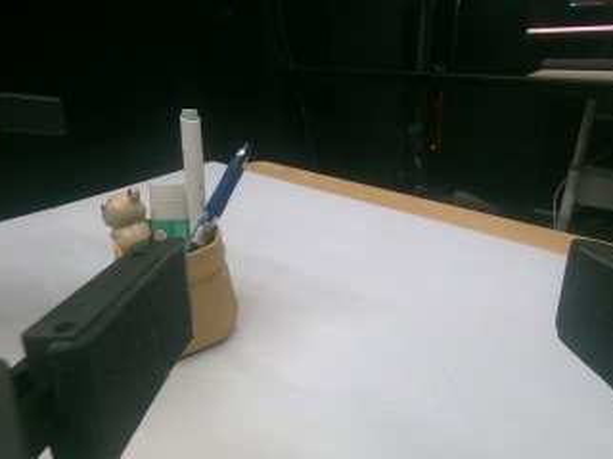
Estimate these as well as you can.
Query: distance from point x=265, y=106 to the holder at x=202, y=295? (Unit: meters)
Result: roughly 1.371 m
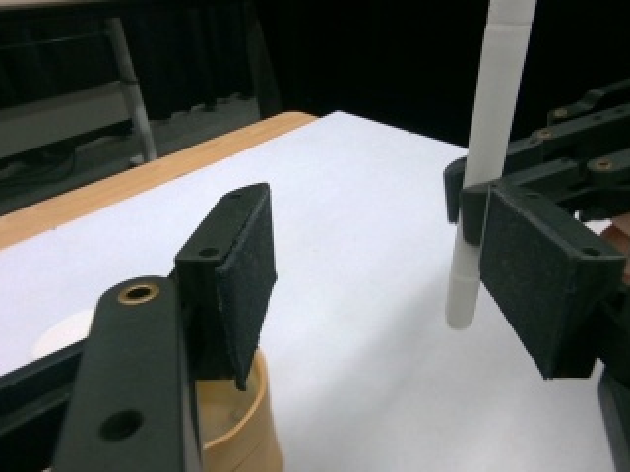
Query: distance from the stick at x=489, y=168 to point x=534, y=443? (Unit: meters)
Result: roughly 0.165 m
